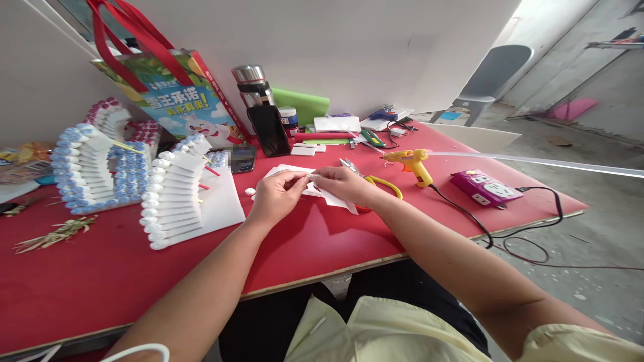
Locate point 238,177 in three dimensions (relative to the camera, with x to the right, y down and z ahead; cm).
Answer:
(-20.6, -1.4, 39.0)

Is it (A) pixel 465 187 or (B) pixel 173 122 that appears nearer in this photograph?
(A) pixel 465 187

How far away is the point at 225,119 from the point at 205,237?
376mm

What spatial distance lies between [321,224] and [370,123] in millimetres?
493

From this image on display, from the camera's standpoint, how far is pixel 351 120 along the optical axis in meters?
0.542

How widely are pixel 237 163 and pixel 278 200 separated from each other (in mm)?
294

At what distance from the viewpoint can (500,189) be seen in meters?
0.292

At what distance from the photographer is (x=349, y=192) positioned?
0.228 m

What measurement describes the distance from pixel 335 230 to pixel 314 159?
0.259 metres

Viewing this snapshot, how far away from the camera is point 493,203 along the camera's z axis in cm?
28.9

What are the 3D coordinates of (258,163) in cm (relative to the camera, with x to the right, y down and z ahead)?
(-17.7, -6.6, 44.1)

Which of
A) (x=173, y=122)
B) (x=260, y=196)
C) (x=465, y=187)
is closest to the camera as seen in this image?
(x=260, y=196)

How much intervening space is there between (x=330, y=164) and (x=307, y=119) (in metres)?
0.302

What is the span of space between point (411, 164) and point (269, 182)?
288mm

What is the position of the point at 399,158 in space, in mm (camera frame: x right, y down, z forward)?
(177, -67, 349)

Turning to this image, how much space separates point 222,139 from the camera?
0.450 meters

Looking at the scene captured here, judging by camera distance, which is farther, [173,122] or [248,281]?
[173,122]

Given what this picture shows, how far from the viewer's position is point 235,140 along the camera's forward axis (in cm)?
46.8

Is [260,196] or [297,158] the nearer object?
[260,196]

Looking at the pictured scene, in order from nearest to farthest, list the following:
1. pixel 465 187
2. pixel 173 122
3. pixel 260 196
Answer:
pixel 260 196
pixel 465 187
pixel 173 122

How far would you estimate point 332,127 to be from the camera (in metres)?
0.516

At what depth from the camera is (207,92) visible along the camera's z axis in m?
0.345

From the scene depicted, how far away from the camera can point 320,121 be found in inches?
20.85
